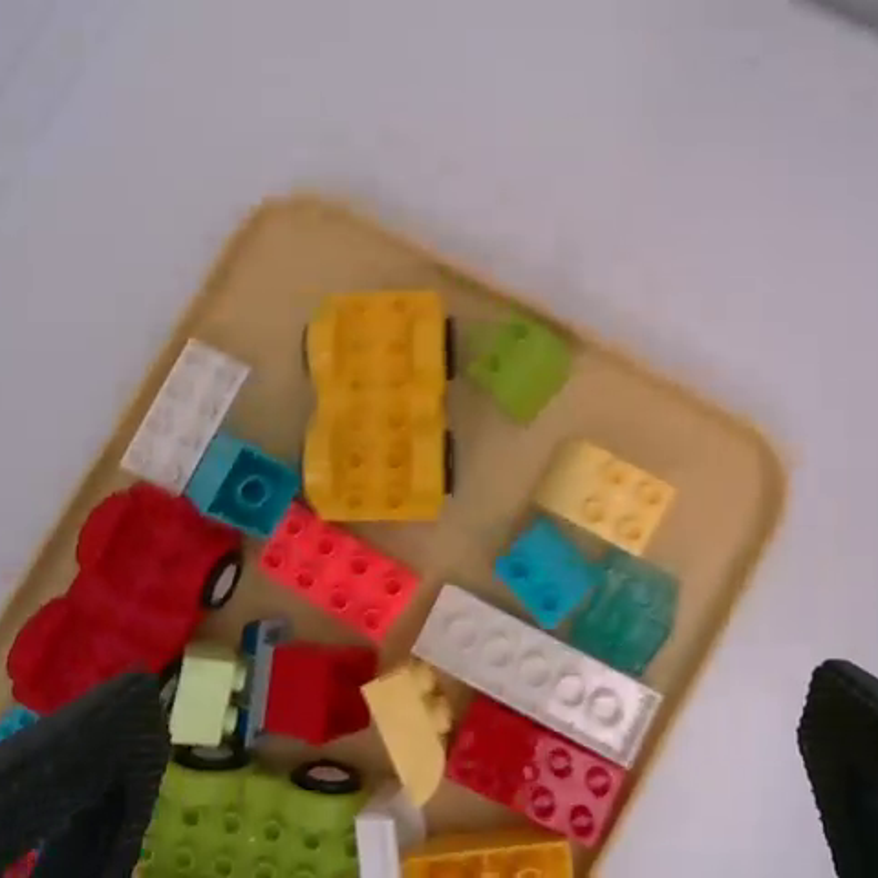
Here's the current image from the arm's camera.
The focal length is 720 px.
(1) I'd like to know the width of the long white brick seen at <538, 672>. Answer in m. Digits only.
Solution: 0.033
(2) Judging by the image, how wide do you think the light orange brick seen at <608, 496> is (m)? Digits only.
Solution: 0.033
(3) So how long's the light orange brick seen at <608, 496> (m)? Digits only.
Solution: 0.050
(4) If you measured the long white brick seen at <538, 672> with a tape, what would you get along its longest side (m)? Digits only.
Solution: 0.100
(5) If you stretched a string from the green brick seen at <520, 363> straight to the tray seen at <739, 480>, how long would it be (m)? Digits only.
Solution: 0.109
